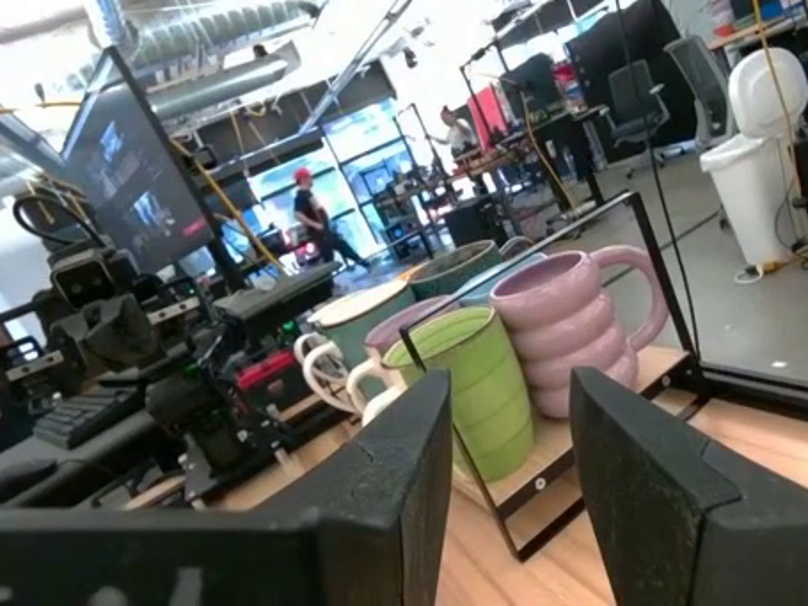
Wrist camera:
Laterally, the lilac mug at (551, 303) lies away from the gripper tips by 0.05m to the right.
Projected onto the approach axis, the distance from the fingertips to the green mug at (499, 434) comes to 0.23m.
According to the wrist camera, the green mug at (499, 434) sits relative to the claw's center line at 0.17m down.
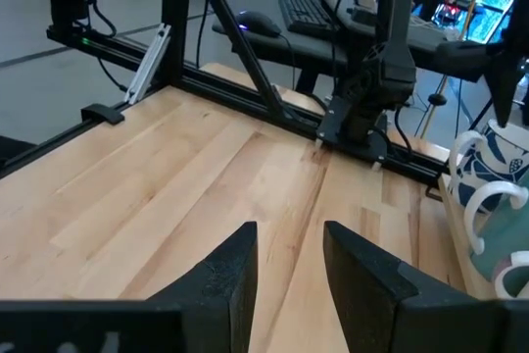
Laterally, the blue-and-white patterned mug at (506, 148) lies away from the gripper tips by 0.28m to the right.
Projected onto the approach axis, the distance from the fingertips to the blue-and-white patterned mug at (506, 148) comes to 0.26m.
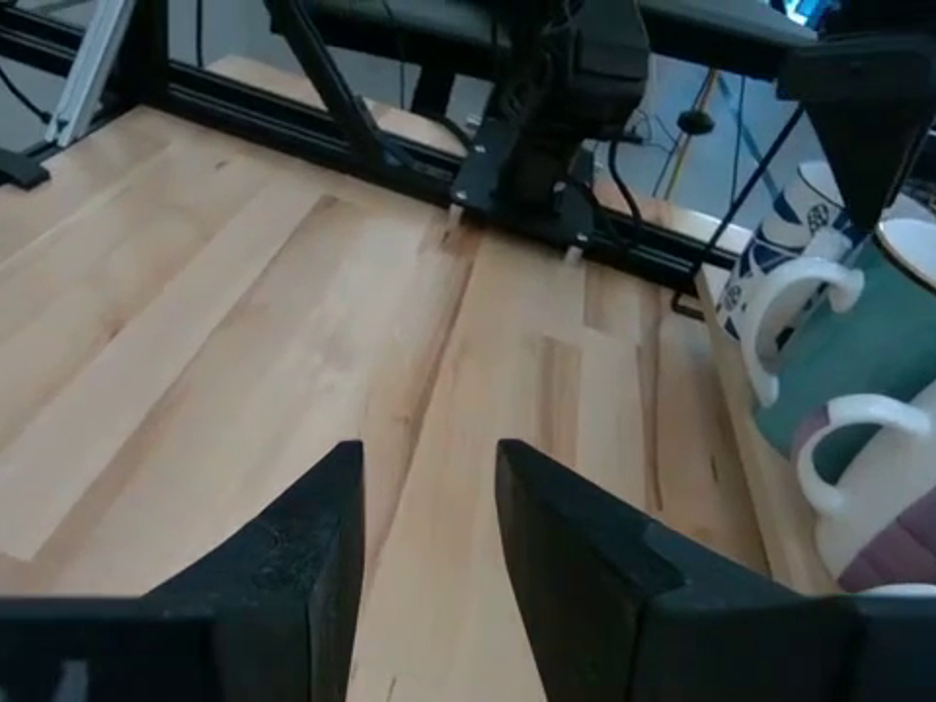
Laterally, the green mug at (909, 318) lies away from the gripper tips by 0.24m to the right.
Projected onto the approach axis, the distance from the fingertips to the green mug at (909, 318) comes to 0.18m.
